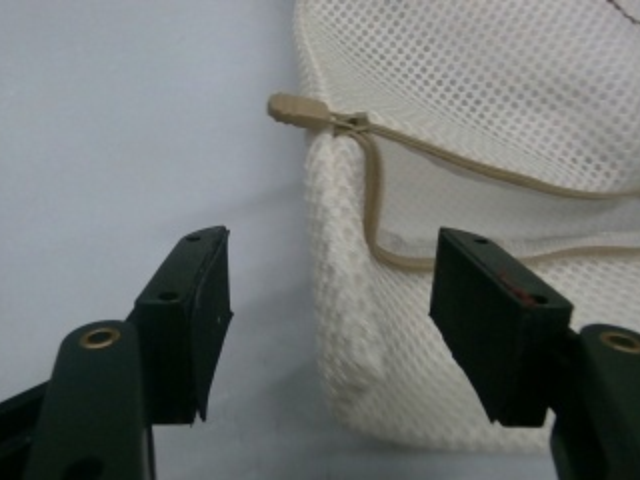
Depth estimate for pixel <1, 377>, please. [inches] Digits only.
4.6
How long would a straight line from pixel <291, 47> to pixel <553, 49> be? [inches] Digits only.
5.2
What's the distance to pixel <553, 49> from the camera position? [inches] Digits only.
6.9
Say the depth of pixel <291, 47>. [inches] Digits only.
9.6
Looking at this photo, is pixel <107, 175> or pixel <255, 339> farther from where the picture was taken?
pixel <107, 175>
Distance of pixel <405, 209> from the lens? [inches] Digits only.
6.6
